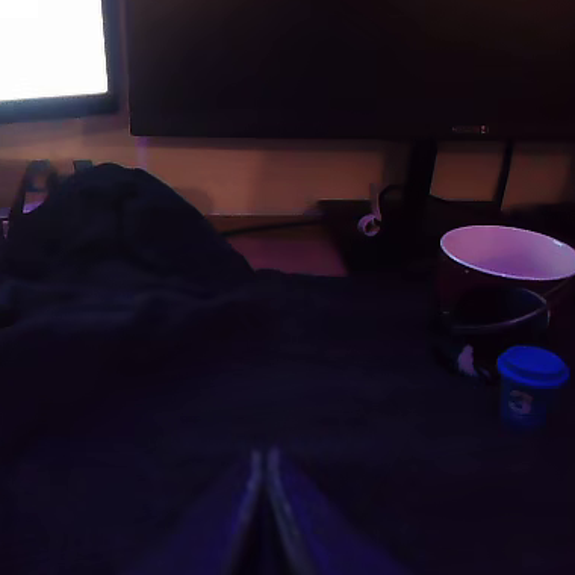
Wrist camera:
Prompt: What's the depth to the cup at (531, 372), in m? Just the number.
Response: 0.364

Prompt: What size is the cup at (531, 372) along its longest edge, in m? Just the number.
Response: 0.044

